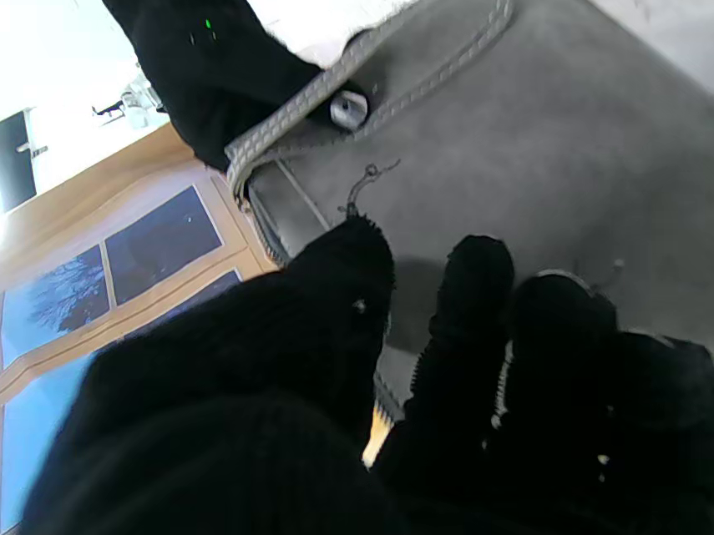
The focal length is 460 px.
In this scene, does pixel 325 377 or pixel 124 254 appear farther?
pixel 124 254

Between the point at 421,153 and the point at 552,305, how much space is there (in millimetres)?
108

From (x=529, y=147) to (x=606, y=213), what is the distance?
0.129 ft

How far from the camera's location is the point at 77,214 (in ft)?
3.48

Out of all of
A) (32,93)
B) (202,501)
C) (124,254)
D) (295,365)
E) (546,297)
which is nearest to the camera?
(202,501)

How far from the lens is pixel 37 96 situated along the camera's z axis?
3.606ft

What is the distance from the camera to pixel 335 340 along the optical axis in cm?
8.1

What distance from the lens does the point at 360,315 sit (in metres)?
0.09

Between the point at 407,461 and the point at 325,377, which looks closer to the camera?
the point at 325,377

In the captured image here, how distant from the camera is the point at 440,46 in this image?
19.5 cm

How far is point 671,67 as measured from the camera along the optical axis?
0.17m

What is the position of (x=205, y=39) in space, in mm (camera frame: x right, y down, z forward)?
(-60, -90, 187)

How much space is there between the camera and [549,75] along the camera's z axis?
7.21 inches

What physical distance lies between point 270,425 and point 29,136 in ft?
17.90

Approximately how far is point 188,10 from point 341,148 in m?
0.08

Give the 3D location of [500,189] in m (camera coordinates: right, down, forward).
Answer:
(0.055, -0.030, 0.172)

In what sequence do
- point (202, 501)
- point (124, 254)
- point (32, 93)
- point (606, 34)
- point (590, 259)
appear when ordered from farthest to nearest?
point (32, 93) > point (124, 254) > point (606, 34) > point (590, 259) > point (202, 501)

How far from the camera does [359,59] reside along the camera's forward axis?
188 millimetres

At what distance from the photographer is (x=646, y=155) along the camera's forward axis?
0.16 m

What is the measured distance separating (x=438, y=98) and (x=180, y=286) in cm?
72.1

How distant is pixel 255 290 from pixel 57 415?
0.79m

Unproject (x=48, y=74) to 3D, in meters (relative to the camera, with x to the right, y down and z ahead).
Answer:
(-0.695, -0.434, 1.074)

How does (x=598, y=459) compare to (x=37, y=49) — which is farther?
(x=37, y=49)
